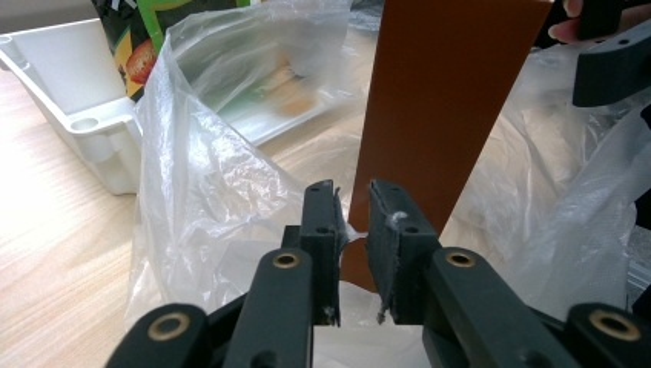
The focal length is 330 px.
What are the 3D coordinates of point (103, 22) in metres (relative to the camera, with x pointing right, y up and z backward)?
(-0.209, 0.153, -0.311)

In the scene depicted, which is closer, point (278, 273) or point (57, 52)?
point (278, 273)

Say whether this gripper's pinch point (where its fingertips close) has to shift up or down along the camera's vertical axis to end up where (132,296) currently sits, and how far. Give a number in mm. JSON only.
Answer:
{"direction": "down", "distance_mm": 64}

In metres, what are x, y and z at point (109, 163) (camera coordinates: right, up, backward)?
(-0.154, 0.015, -0.236)

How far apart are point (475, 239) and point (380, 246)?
200mm

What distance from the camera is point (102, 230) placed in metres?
0.246

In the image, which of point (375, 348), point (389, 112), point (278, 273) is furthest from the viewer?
point (375, 348)

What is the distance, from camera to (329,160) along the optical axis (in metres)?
0.325

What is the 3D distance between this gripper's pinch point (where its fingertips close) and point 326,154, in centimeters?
22.1

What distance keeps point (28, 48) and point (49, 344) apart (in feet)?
0.890

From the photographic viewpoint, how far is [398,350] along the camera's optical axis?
196 mm

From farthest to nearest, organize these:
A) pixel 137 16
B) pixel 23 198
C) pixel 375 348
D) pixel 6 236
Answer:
pixel 137 16 > pixel 23 198 > pixel 6 236 > pixel 375 348

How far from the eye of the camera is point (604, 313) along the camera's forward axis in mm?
56

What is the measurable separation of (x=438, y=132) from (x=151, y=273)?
195 millimetres

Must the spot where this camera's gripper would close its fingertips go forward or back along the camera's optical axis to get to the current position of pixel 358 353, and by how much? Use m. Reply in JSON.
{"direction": "forward", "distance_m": 0.082}

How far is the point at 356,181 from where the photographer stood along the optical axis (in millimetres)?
168

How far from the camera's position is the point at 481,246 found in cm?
25.5

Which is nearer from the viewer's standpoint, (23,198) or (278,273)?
(278,273)

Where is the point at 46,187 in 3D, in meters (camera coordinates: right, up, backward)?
(-0.231, -0.003, -0.274)

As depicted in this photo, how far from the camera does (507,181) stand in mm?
235

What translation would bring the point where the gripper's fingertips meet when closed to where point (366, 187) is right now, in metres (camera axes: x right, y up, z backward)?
(0.010, 0.006, -0.052)

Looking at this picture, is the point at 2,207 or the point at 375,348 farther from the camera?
the point at 2,207

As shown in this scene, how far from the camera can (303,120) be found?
337mm

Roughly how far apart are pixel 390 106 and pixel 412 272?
0.259ft

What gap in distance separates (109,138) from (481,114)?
22.1 cm

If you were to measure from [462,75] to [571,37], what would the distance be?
0.440 feet

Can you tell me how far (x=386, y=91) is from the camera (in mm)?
133
